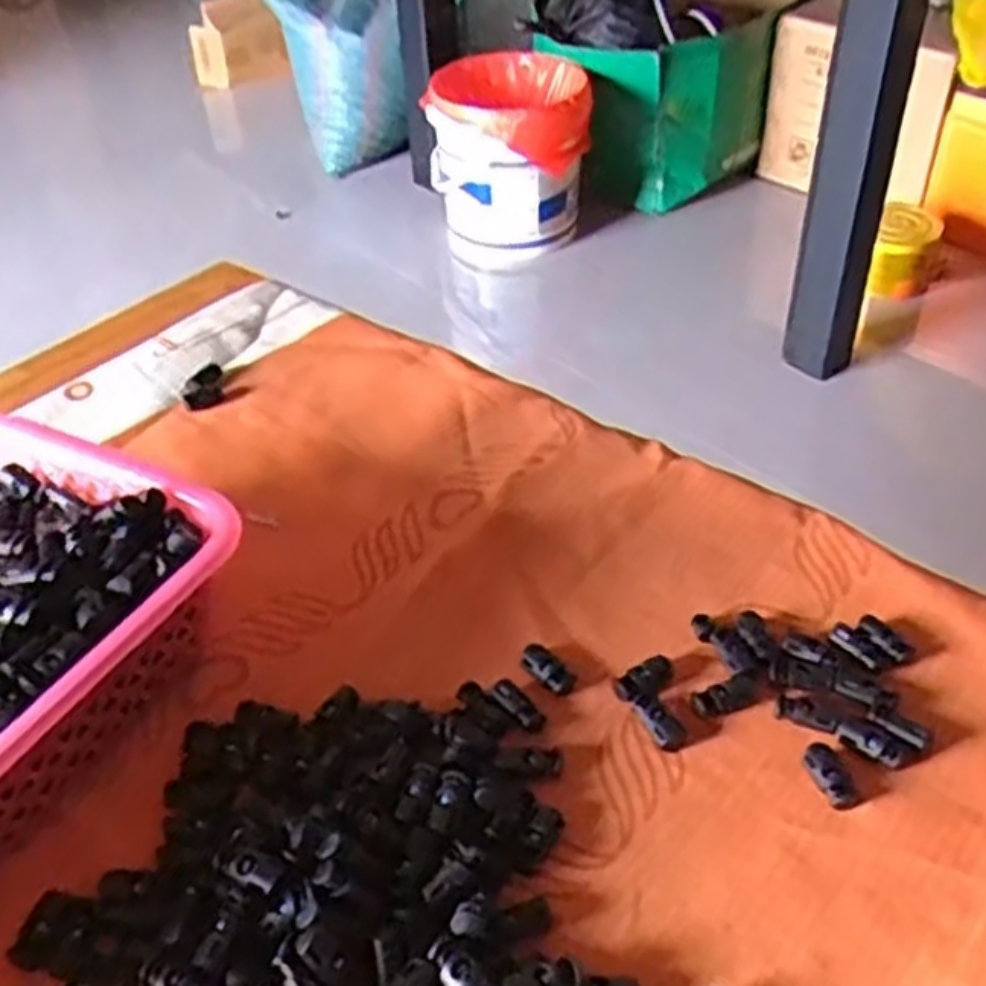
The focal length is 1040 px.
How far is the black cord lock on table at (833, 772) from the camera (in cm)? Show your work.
Opposite edges: (811, 743), (850, 808)
Real size: about 3.1 cm
Size in the image = sqrt((850 - 811)^2 + (808 - 743)^2) = 76 px
Distance from the camera = focal length * real size / size in the image = 1040 * 3.1 / 76 = 42.4 cm
